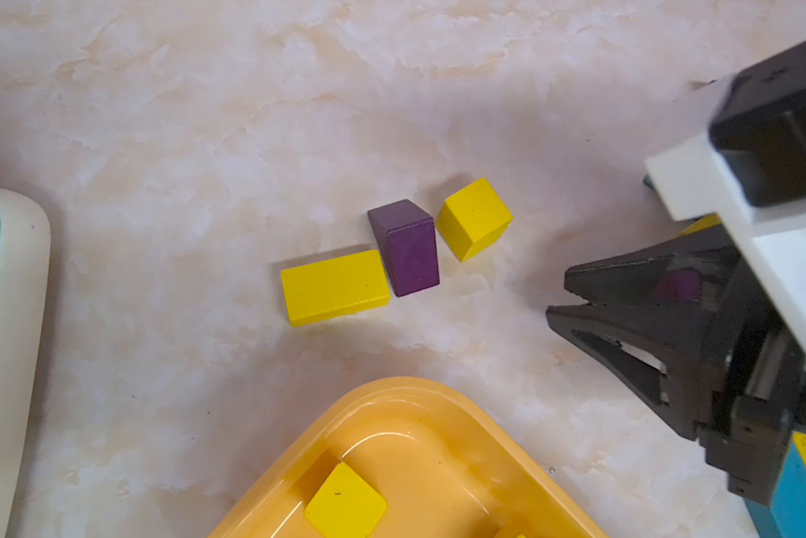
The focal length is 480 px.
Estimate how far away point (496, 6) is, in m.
0.358
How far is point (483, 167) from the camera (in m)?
0.319
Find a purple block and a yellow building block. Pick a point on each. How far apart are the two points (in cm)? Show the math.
Purple block: pixel (402, 226), depth ≈ 27.3 cm
Yellow building block: pixel (473, 217), depth ≈ 27.6 cm
Offset in the image plane ≈ 4.2 cm
Depth offset = 27.6 - 27.3 = 0.3 cm
Straight-line distance = sqrt(offset in the image plane^2 + depth offset^2) = sqrt(4.2^2 + 0.3^2) = 4.2 cm
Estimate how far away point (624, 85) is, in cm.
34.1
